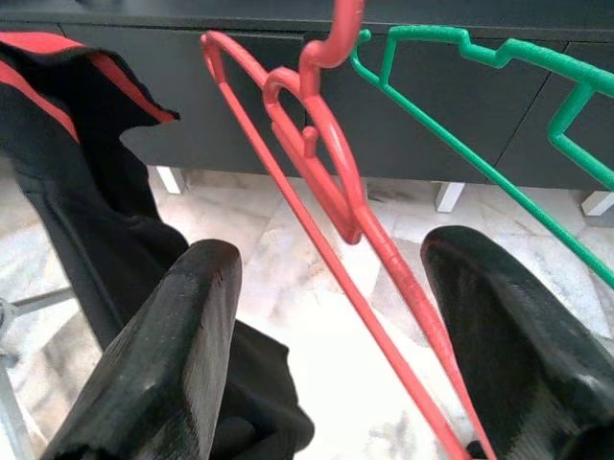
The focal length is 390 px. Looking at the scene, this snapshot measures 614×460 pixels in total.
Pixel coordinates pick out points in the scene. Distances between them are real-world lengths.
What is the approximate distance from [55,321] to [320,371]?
2.039 ft

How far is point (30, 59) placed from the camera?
0.668 ft

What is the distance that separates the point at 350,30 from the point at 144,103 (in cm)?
20.3

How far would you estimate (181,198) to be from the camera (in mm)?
1061

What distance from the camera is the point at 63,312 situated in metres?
0.908

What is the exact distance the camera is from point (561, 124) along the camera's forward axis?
179 millimetres

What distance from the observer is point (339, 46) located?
0.125m

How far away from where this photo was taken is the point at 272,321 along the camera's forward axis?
2.932 feet

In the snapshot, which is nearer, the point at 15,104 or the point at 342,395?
the point at 15,104

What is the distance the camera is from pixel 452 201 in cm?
99.7

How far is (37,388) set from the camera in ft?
2.708

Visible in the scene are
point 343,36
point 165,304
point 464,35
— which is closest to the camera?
point 165,304

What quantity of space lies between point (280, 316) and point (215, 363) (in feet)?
2.772

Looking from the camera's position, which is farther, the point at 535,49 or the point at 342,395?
the point at 342,395

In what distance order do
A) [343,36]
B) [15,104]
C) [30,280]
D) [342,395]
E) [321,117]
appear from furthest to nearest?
[30,280] → [342,395] → [15,104] → [321,117] → [343,36]

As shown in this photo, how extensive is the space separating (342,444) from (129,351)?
2.691ft

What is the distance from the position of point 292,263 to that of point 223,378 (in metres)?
0.884

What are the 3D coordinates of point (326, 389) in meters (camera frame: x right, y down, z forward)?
(0.029, 0.333, 0.820)

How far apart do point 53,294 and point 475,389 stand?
81.7 cm

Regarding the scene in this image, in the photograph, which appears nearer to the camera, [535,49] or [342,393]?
[535,49]

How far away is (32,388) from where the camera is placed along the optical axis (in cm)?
82.5

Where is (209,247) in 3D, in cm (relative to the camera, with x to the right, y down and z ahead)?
(-2.3, 0.4, 8.8)

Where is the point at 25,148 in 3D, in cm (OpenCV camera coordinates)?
(-12.8, -3.7, 17.3)
